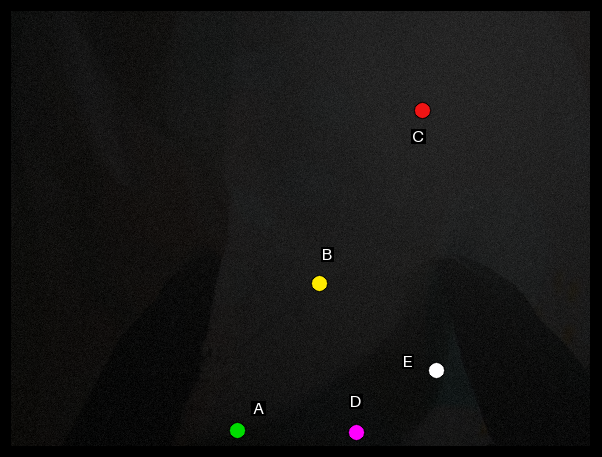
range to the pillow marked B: 9.1 centimeters
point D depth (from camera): 10.2 centimeters
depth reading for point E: 10.9 centimeters
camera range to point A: 8.7 centimeters
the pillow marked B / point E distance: 4.8 centimeters
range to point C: 9.8 centimeters
